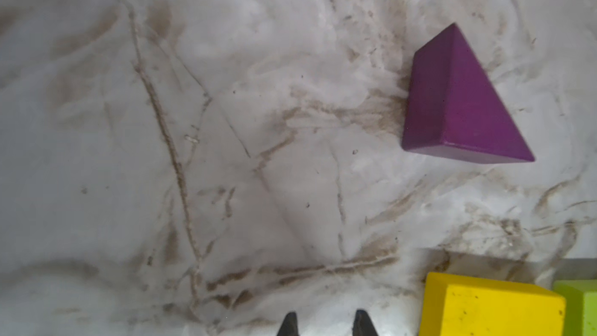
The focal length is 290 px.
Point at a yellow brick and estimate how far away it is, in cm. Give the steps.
Location: (491, 322)
Opposite edges: (422, 316), (561, 333)
Apparent size = sqrt((561 - 422)^2 + (333 - 316)^2) = 140 px
Real size ≈ 6.1 cm
Depth = focal length * real size / apparent size = 290 * 6.1 / 140 = 12.6 cm
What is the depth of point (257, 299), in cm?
11.4
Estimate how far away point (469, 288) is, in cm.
11.7
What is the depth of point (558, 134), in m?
0.146
